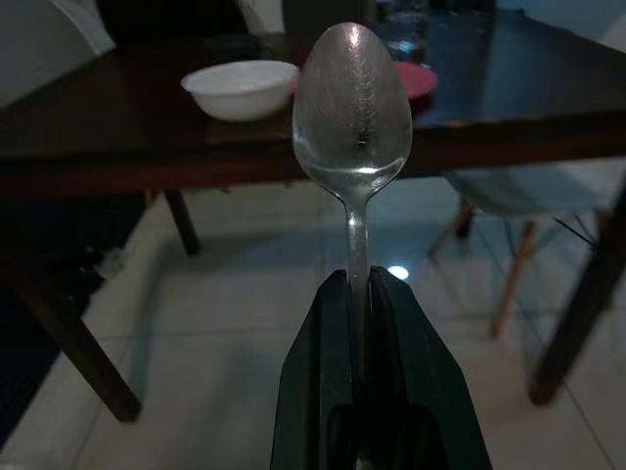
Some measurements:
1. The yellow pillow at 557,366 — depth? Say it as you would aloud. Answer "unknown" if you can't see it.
unknown
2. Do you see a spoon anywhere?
Yes
